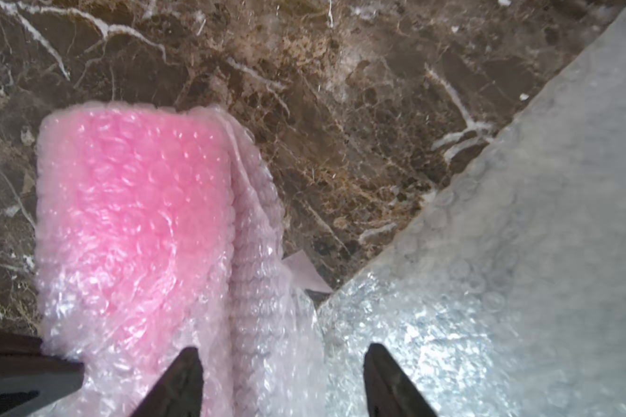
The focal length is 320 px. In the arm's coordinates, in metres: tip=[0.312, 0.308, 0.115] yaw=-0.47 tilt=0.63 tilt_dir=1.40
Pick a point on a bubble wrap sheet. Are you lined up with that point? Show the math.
Bubble wrap sheet: at (548, 299)
Where the gripper would land if lowered vertically: (316, 299)
Offset right in the picture ≈ 0.116 m
Offset up in the picture ≈ 0.006 m
Picture right, in the arm's axes = (cos(yaw), sin(yaw)) = (cos(-0.47), sin(-0.47)) = (0.892, -0.453)
Picture up, in the arm's axes = (-sin(yaw), cos(yaw)) = (0.453, 0.892)
Move = offset right × picture right + offset up × picture up = 0.116 × (0.892, -0.453) + 0.006 × (0.453, 0.892) = (0.106, -0.047) m
Goal = tip + move = (0.312, 0.308) + (0.106, -0.047) = (0.418, 0.261) m
Length of the move = √(0.106² + (-0.047)²) = 0.116 m
Lined up (within 0.02 m)? 0.116 ≥ 0.02, so no
